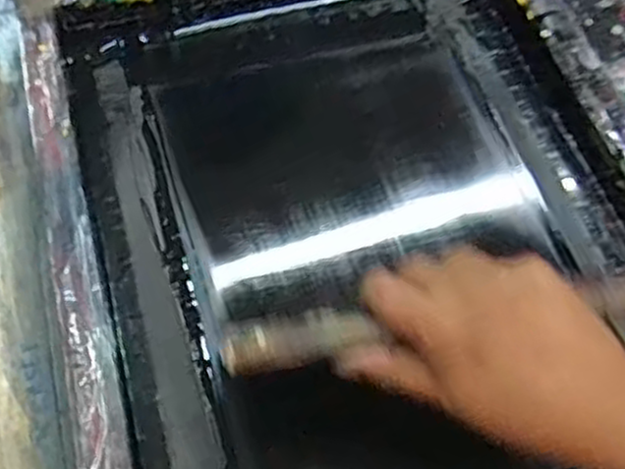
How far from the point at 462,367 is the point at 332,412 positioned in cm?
10.7

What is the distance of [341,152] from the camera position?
0.586m

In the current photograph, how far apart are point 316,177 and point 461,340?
8.58 inches

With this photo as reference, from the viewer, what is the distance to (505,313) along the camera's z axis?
392 mm

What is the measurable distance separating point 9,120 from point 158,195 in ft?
0.488

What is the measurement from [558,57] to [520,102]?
0.131 ft

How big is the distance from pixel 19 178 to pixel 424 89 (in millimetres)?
318

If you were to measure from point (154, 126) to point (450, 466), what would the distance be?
1.063ft

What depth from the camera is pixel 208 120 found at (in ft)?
1.939

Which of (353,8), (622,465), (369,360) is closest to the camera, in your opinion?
(622,465)

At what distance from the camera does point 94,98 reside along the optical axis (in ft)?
1.946

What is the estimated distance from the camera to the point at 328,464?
17.84 inches

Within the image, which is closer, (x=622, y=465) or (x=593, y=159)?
(x=622, y=465)

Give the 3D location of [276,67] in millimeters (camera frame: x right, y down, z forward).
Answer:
(-32, -130, 620)

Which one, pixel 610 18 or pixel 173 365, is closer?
pixel 173 365

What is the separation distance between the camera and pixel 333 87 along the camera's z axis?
0.614 metres

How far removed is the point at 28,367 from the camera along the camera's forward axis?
0.492m

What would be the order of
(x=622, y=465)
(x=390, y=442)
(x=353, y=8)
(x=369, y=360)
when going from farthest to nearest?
(x=353, y=8) → (x=390, y=442) → (x=369, y=360) → (x=622, y=465)

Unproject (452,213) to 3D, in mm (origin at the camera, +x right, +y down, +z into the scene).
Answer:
(94, -13, 564)

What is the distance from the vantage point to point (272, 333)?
41.7cm

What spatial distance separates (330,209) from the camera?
22.00 inches

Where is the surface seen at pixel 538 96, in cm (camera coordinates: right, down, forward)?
(16.3, -10.1, 61.2)

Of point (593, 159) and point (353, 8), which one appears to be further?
point (353, 8)
